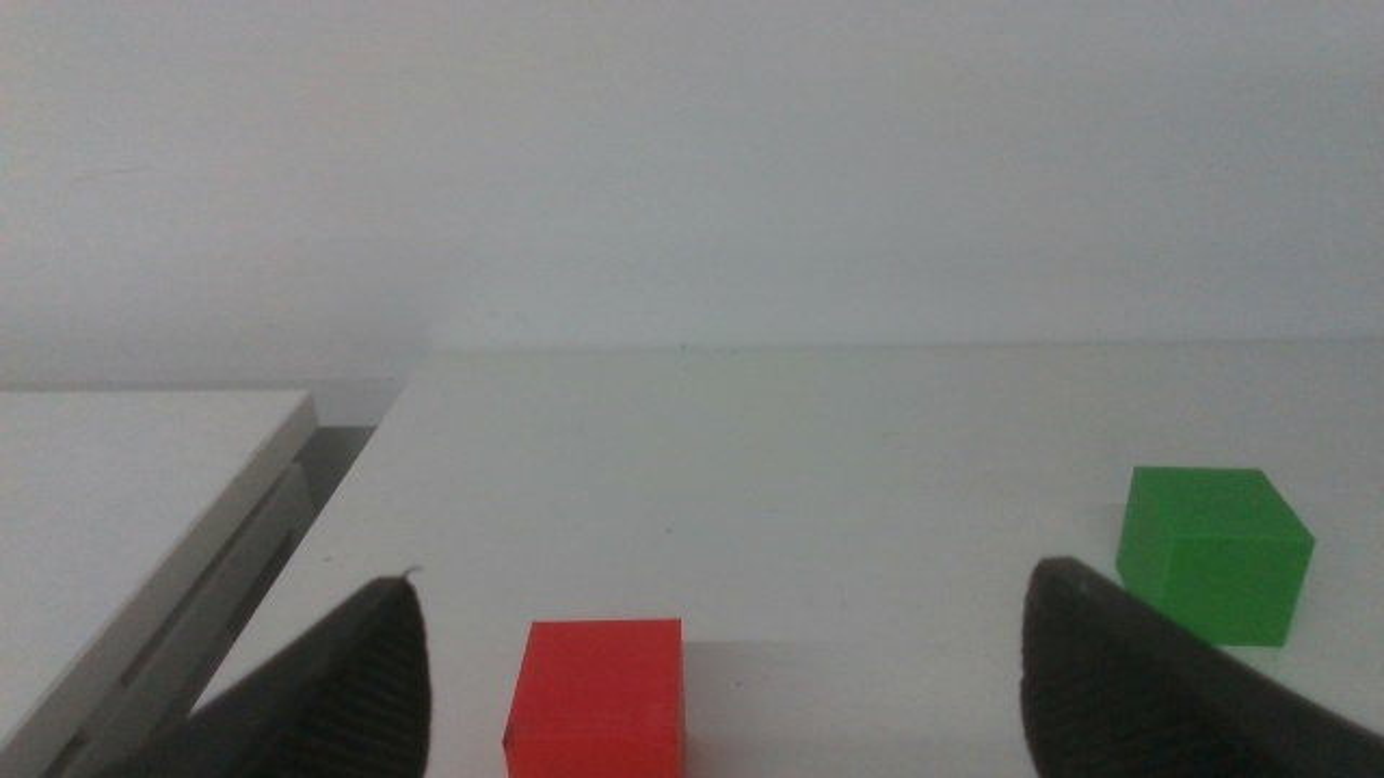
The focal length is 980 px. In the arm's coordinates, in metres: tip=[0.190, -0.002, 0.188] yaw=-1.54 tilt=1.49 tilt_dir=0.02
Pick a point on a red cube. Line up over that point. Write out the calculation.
Red cube: at (595, 696)
Going straight down, the gripper lands: below the image
Offset right in the image ≈ -0.032 m
Offset up in the image ≈ 0.112 m
Image right, in the arm's axes = (cos(yaw), sin(yaw)) = (cos(-1.54), sin(-1.54)) = (0.031, -1.000)
Image up, in the arm's axes = (-sin(yaw), cos(yaw)) = (1.000, 0.031)
Move = offset right × image right + offset up × image up = -0.032 × (0.031, -1.000) + 0.112 × (1.000, 0.031) = (0.111, 0.035) m
New position = tip + move = (0.190, -0.002) + (0.111, 0.035) = (0.301, 0.033) m
Distance to move = √(0.111² + 0.035²) = 0.116 m
Already lined up (within 0.02 m)? 0.116 ≥ 0.02, so no
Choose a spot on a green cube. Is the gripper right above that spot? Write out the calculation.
Green cube: at (1216, 554)
Going straight down, the gripper lands: below the image
Offset right in the image ≈ 0.191 m
Offset up in the image ≈ 0.201 m
Image right, in the arm's axes = (cos(yaw), sin(yaw)) = (cos(-1.54), sin(-1.54)) = (0.031, -1.000)
Image up, in the arm's axes = (-sin(yaw), cos(yaw)) = (1.000, 0.031)
Move = offset right × image right + offset up × image up = 0.191 × (0.031, -1.000) + 0.201 × (1.000, 0.031) = (0.207, -0.185) m
New position = tip + move = (0.190, -0.002) + (0.207, -0.185) = (0.397, -0.187) m
Distance to move = √(0.207² + (-0.185)²) = 0.278 m
Lined up (within 0.02 m)? 0.278 ≥ 0.02, so no
